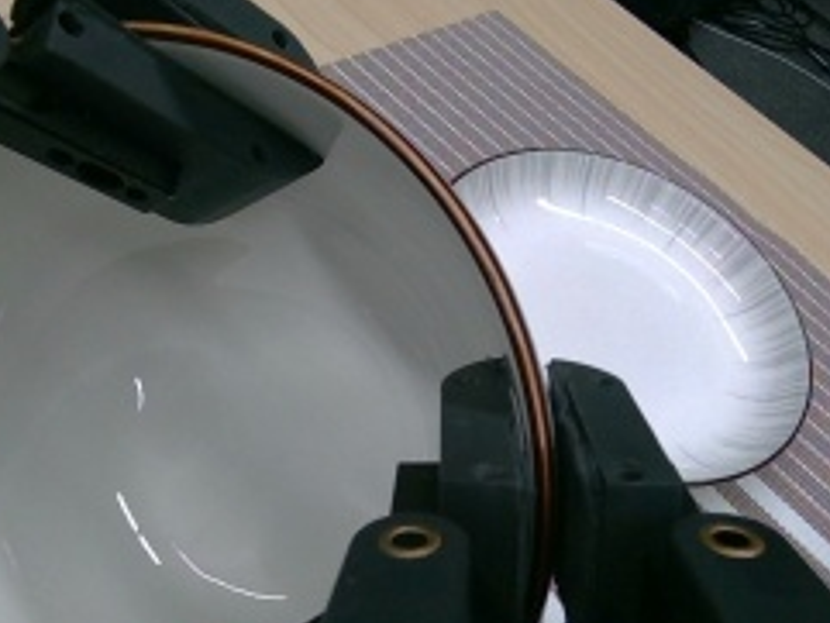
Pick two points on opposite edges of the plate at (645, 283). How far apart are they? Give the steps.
Physical span ≈ 18.0 cm
Edges: (488, 162), (797, 426)
Span in pixels = √((797 - 488)² + (426 - 162)²) = 406 px
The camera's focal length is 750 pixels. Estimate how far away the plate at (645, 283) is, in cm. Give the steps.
Depth = focal length · physical span / span in pixels = 750 · 18.0 / 406 = 33.3 cm
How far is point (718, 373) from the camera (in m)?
0.346
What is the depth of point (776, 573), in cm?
6.0
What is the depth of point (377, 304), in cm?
11.0
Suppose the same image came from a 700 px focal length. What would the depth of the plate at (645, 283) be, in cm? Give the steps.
Depth = focal length · physical span / span in pixels = 700 · 18.0 / 406 = 31.0 cm
